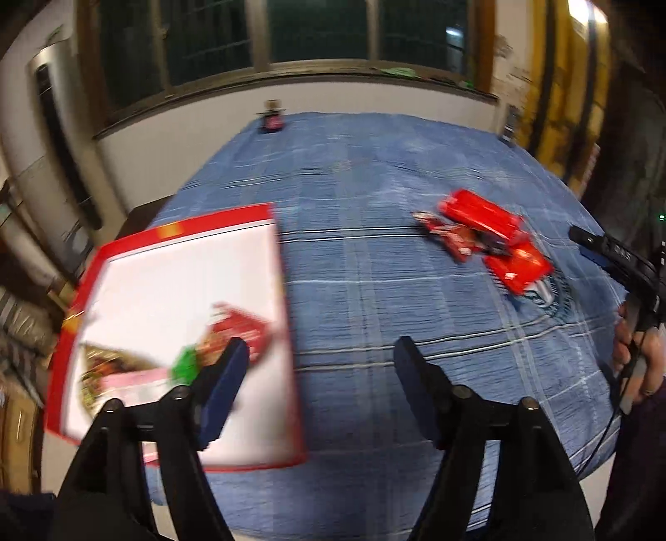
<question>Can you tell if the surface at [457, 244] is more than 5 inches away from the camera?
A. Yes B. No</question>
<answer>A. Yes</answer>
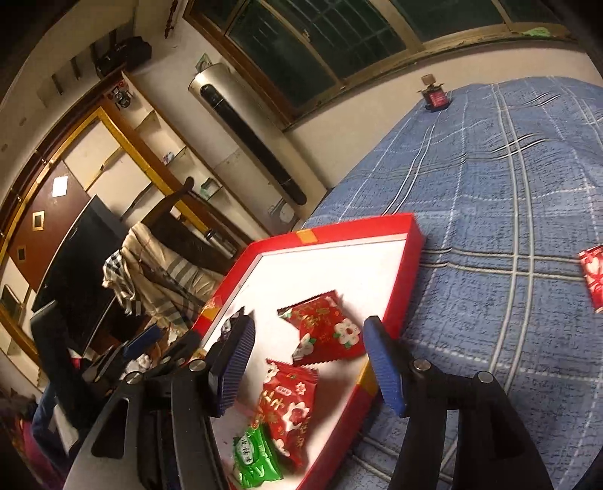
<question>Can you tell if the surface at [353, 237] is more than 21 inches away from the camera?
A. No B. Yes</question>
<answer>A. No</answer>
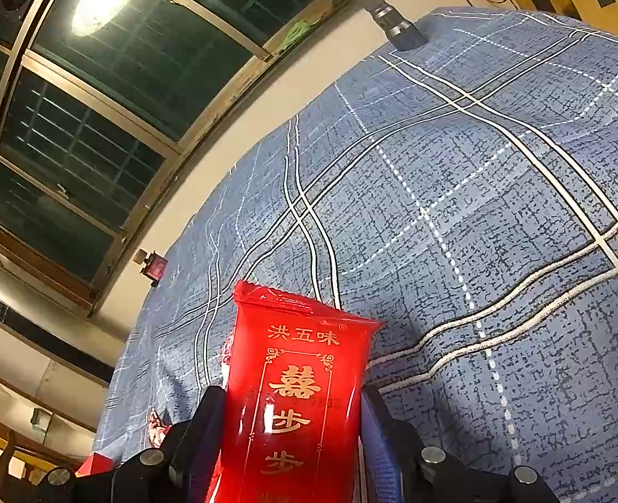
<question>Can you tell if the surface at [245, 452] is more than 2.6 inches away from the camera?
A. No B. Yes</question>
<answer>B. Yes</answer>
